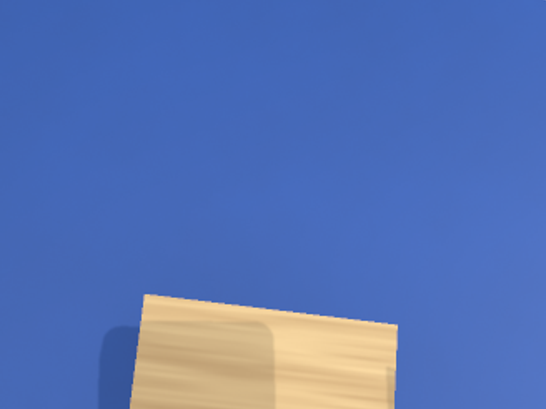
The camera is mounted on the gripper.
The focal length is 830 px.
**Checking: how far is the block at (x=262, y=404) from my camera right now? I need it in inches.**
9 inches

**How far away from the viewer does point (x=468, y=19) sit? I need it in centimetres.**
30 centimetres

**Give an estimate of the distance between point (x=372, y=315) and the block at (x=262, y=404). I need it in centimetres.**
6 centimetres

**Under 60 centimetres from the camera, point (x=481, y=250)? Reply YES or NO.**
YES

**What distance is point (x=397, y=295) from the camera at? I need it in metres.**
0.27 metres

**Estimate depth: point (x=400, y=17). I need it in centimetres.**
30 centimetres

